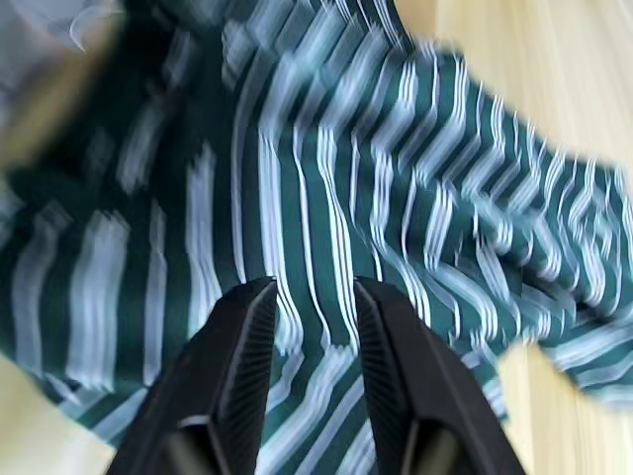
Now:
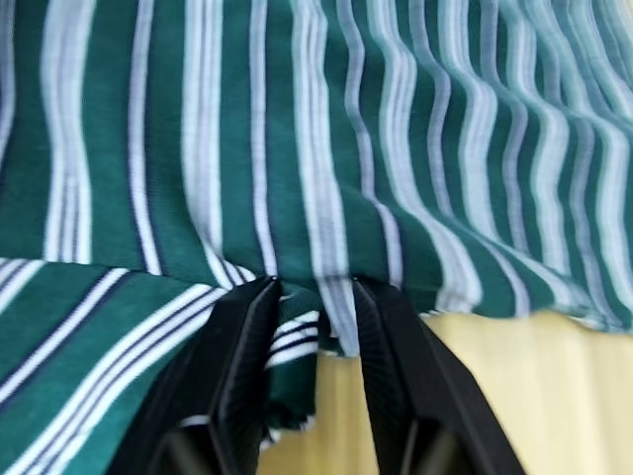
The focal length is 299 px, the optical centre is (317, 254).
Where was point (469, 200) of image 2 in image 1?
hidden
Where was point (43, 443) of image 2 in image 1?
out of view
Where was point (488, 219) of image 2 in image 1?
hidden
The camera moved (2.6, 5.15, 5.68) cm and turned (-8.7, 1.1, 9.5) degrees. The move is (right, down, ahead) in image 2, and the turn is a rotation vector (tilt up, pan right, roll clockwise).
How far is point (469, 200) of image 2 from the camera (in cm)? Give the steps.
Match in image 1: hidden, so can't triangulate
Estimated depth: about 12.0 cm
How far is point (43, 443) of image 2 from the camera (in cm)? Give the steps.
Match in image 1: out of view, so can't triangulate
Estimated depth: about 7.6 cm
